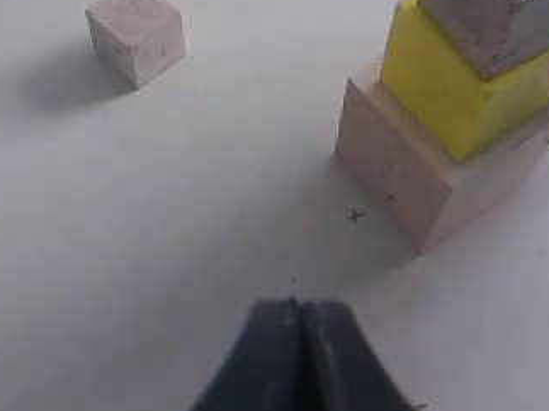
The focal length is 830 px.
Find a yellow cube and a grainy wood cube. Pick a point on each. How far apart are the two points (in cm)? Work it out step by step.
Yellow cube: at (466, 109), depth ≈ 36.2 cm
Grainy wood cube: at (138, 34), depth ≈ 47.0 cm
Gap across the image ≈ 16.9 cm
Depth gap = 47.0 − 36.2 = 10.8 cm
Straight-line distance = √(gap across the image² + depth gap²) = √(16.9² + 10.8²) = 20.1 cm
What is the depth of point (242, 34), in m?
0.53
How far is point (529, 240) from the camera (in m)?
0.47
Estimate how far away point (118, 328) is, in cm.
42.5
